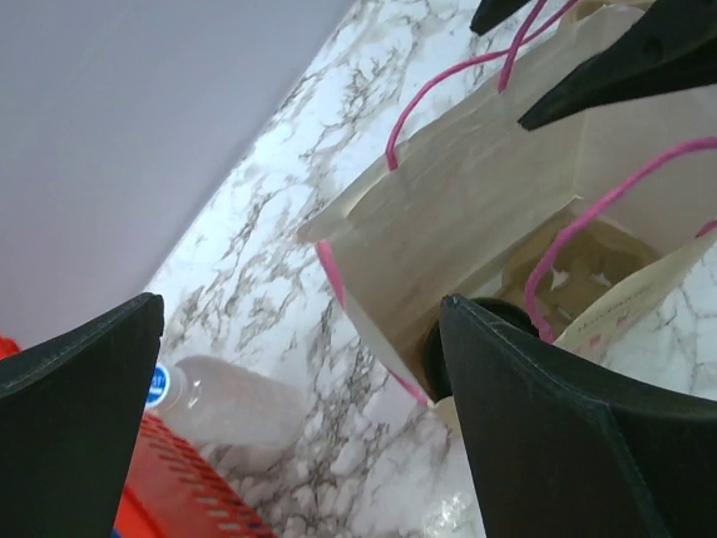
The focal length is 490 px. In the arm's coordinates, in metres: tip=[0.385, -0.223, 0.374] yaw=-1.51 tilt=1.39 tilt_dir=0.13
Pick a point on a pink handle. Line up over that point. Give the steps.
Pink handle: pixel (686, 148)
Going straight down, the gripper lands at: (453, 440)
Gap right in the picture ≈ 0.171 m
Gap up in the picture ≈ 0.119 m
Picture right, in the arm's axes = (cos(yaw), sin(yaw)) = (cos(-1.51), sin(-1.51)) = (0.061, -0.998)
Picture up, in the arm's axes = (-sin(yaw), cos(yaw)) = (0.998, 0.061)
Move = gap right × picture right + gap up × picture up = 0.171 × (0.061, -0.998) + 0.119 × (0.998, 0.061) = (0.129, -0.163) m
Goal = tip + move = (0.385, -0.223) + (0.129, -0.163) = (0.514, -0.386) m
Distance to move = √(0.129² + (-0.163)²) = 0.208 m
Lined up already (within 0.02 m)? 0.208 ≥ 0.02, so no
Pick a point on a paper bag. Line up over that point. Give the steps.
Paper bag: pixel (421, 231)
Going straight down, the gripper lands at: (453, 440)
Gap right in the picture ≈ 0.017 m (measured parallel to the ground, though from here the point appears left of the landing spot)
Gap up in the picture ≈ 0.116 m
Picture right, in the arm's axes = (cos(yaw), sin(yaw)) = (cos(-1.51), sin(-1.51)) = (0.061, -0.998)
Picture up, in the arm's axes = (-sin(yaw), cos(yaw)) = (0.998, 0.061)
Move = gap right × picture right + gap up × picture up = 0.017 × (0.061, -0.998) + 0.116 × (0.998, 0.061) = (0.117, -0.010) m
Goal = tip + move = (0.385, -0.223) + (0.117, -0.010) = (0.502, -0.233) m
Distance to move = √(0.117² + (-0.010)²) = 0.117 m
Lined up already (within 0.02 m)? 0.117 ≥ 0.02, so no
